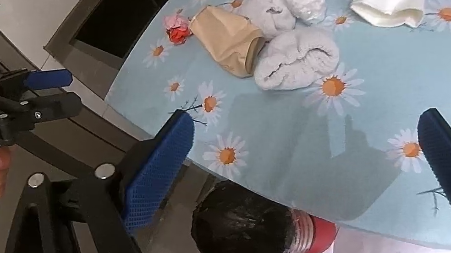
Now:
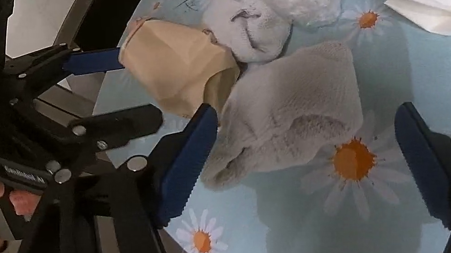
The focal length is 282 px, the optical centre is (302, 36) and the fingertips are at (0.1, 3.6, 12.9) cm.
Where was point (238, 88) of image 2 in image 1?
[275, 40]
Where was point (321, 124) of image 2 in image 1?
[321, 54]
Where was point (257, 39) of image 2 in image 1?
[278, 24]
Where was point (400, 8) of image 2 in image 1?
[358, 11]
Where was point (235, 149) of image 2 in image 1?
[276, 65]
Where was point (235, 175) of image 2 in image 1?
[275, 79]
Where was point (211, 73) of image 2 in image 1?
[252, 38]
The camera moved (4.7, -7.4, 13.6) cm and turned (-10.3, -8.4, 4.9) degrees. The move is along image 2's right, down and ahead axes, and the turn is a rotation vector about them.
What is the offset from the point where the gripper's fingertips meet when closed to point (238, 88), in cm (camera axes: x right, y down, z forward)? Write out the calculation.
In image 1: (275, 40)
Lens distortion: small
With the camera's turn undone = (275, 40) rotated by (10.3, 8.4, -4.9) degrees = (315, -11)
Shift in y = -11 - 88 = -99 px
Pixels from centre = -11 - 36 = -47 px
Depth = (focal length × move down - pixels from centre × move ahead) / shift = (282 × (-7.4) - (-47) × 13.6) / (-99) = (-2086.8 - (-639.2)) / (-99) = -1447.6 / (-99) = 14.6 cm
Right of the camera = (x - centre x) × depth / focal length = (238 - 302) × 14.6 / 282 = -3.3 cm
Down from the camera = (y - centre y) × depth / focal length = (88 - 36) × 14.6 / 282 = 2.7 cm
From the fingertips = (right, down, depth) - fingertips = (-3.3, 2.7, 14.6) - (0.1, 3.6, 12.9) = (-3.4, -0.9, 1.7) cm
Is that point where the fingertips would close? no
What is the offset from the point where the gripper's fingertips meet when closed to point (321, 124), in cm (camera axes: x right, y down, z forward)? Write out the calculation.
In image 1: (321, 54)
Lens distortion: small
With the camera's turn undone = (321, 54) rotated by (10.3, 8.4, -4.9) degrees = (363, -1)
Shift in y = -1 - 124 = -125 px
Pixels from centre = -1 - 36 = -37 px
Depth = (focal length × move down - pixels from centre × move ahead) / shift = (282 × (-7.4) - (-37) × 13.6) / (-125) = (-2086.8 - (-503.2)) / (-125) = -1583.6 / (-125) = 12.7 cm
Right of the camera = (x - centre x) × depth / focal length = (321 - 302) × 12.7 / 282 = 0.9 cm
Down from the camera = (y - centre y) × depth / focal length = (124 - 36) × 12.7 / 282 = 4.0 cm
From the fingertips = (right, down, depth) - fingertips = (0.9, 4.0, 12.7) - (0.1, 3.6, 12.9) = (0.8, 0.4, -0.2) cm
Is that point where the fingertips would close? yes
